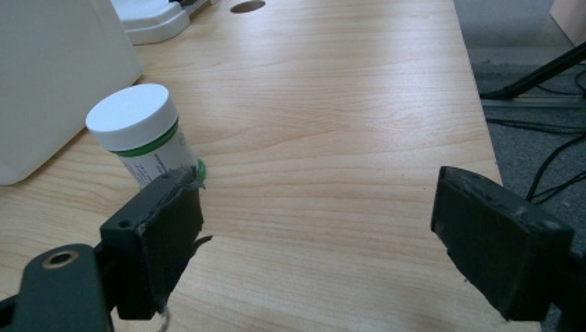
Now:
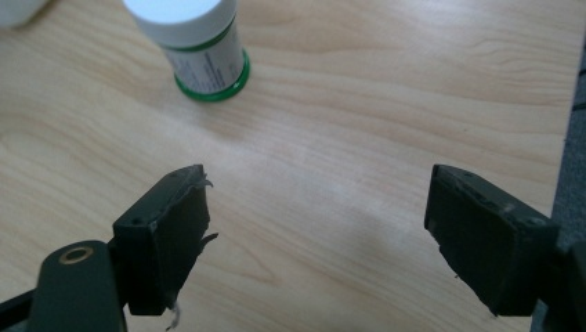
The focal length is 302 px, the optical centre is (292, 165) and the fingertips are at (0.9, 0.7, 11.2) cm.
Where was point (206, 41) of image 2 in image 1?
[153, 140]
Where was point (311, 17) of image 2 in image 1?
[255, 126]
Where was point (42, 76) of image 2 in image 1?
[26, 215]
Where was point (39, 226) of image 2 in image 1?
out of view
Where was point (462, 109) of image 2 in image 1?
[395, 160]
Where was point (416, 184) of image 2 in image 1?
[369, 230]
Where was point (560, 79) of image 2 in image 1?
[471, 121]
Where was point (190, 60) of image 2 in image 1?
[142, 162]
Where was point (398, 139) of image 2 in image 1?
[342, 195]
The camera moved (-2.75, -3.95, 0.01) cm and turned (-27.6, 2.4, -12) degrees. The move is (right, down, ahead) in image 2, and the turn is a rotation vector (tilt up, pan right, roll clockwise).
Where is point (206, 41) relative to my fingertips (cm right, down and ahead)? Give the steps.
Same point in image 1: (153, 140)
Lens distortion: small
Corrected for the turn = (153, 140) rotated by (27.6, -2.4, 12) degrees = (134, -68)
Parallax in y = -68 - 41 = -109 px
Pixels from centre = -68 - 165 = -233 px
Depth = (focal length · move down - pixels from centre · move ahead) / parallax = (302 · (-3.95) - (-233) · 0.01) / (-109) = (-1192.9 - (-2.33)) / (-109) = -1190.57 / (-109) = 10.9 cm
Right of the camera = (x - centre x) · depth / focal length = (206 - 292) · 10.9 / 302 = -3.1 cm
Down from the camera = (y - centre y) · depth / focal length = (41 - 165) · 10.9 / 302 = -4.5 cm
Offset = (right, down, depth) - fingertips = (-3.1, -4.5, 10.9) - (0.9, 0.7, 11.2) = (-4.0, -5.2, -0.3) cm
Is that point where the fingertips would close? no
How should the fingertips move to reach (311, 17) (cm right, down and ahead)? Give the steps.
Same point in image 1: (255, 126)
Lens distortion: small
Corrected for the turn = (255, 126) rotated by (27.6, -2.4, 12) degrees = (261, -57)
Parallax in y = -57 - 17 = -74 px
Pixels from centre = -57 - 165 = -222 px
Depth = (focal length · move down - pixels from centre · move ahead) / parallax = (302 · (-3.95) - (-222) · 0.01) / (-74) = (-1192.9 - (-2.22)) / (-74) = -1190.68 / (-74) = 16.1 cm
Right of the camera = (x - centre x) · depth / focal length = (311 - 292) · 16.1 / 302 = 1.0 cm
Down from the camera = (y - centre y) · depth / focal length = (17 - 165) · 16.1 / 302 = -7.9 cm
Offset = (right, down, depth) - fingertips = (1.0, -7.9, 16.1) - (0.9, 0.7, 11.2) = (0.1, -8.6, 4.9) cm
Is that point where the fingertips would close? no
